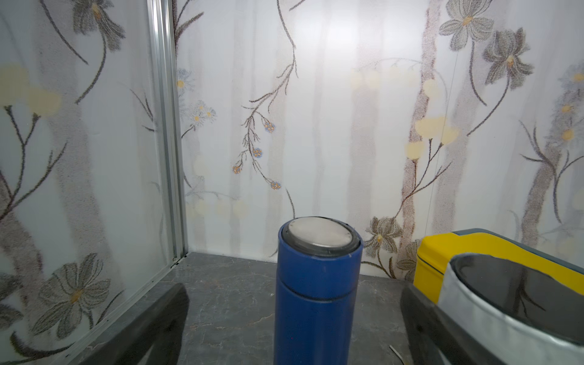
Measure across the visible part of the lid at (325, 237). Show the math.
True size ≈ 5.5 cm
Edges: (282, 231), (358, 242)
Size in pixels = √((358 - 282)² + (242 - 231)²) = 77 px
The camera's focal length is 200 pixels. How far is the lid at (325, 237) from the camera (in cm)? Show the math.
Depth = focal length × true size / size in pixels = 200 × 5.5 / 77 = 14.3 cm
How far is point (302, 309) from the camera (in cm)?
13.7
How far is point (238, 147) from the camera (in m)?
0.462
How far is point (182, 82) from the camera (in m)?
0.444
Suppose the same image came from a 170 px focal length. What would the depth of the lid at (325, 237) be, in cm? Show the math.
Depth = focal length × true size / size in pixels = 170 × 5.5 / 77 = 12.1 cm
